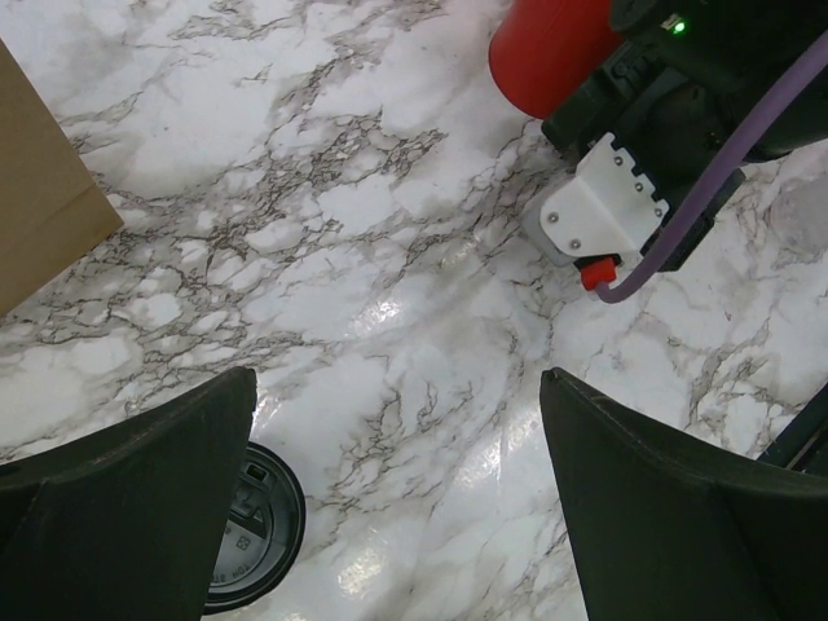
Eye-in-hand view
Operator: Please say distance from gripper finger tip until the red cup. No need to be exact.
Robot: approximately 34 centimeters
